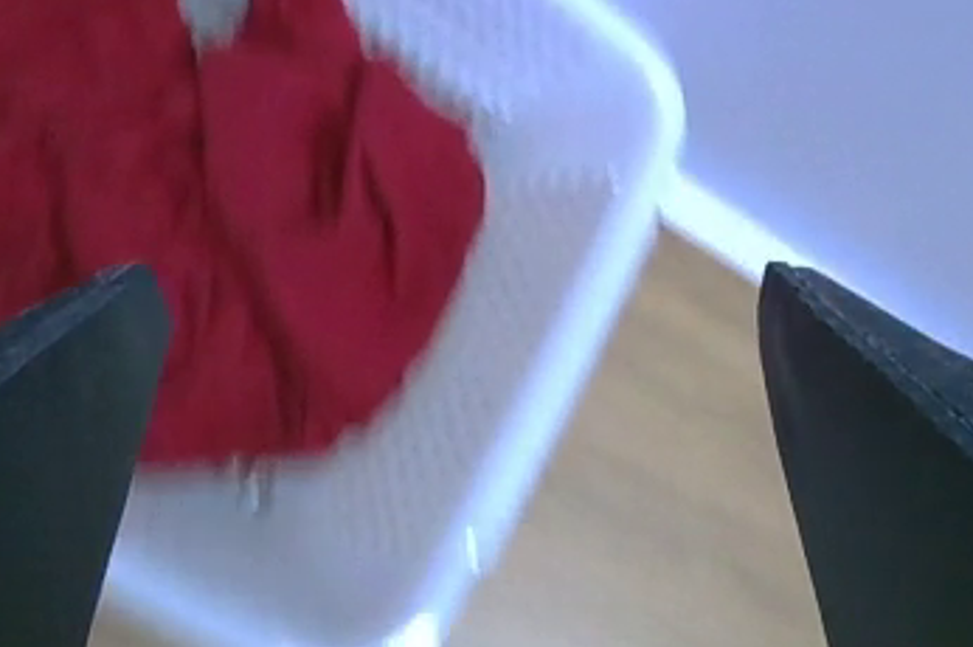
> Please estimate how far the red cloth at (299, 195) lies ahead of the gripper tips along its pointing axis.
19.2 cm.
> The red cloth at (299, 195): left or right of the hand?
Left.
